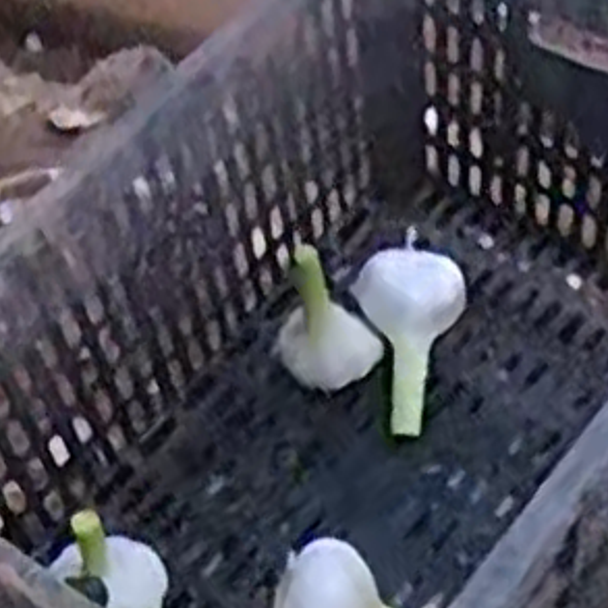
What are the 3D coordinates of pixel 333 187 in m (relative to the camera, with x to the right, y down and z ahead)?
(0.019, -0.077, 0.863)

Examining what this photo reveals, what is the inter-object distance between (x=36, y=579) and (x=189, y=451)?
0.908ft

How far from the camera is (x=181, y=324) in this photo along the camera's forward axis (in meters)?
0.781

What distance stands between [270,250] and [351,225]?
0.082m

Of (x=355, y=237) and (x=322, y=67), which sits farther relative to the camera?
(x=355, y=237)

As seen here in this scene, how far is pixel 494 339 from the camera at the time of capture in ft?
2.653

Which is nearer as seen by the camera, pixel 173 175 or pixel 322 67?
pixel 173 175

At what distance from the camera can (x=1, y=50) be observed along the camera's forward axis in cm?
110.7

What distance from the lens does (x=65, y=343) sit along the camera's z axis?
0.692 meters

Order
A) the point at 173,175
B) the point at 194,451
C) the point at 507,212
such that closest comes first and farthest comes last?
the point at 173,175, the point at 194,451, the point at 507,212

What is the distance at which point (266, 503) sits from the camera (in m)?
0.758

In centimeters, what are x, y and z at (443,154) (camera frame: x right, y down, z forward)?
(9.3, -10.0, 87.7)

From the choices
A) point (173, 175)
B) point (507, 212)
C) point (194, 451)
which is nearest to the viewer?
point (173, 175)

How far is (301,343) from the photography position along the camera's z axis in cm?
77.8

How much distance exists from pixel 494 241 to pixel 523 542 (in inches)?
15.33

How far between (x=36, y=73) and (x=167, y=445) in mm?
455

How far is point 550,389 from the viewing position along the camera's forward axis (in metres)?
0.785

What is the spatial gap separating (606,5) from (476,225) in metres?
0.194

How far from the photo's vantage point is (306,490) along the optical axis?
2.489 feet

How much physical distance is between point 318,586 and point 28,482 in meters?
0.174

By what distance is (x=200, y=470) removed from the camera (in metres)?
0.780

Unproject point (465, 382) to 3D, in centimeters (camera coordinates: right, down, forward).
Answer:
(9.8, 4.8, 78.5)
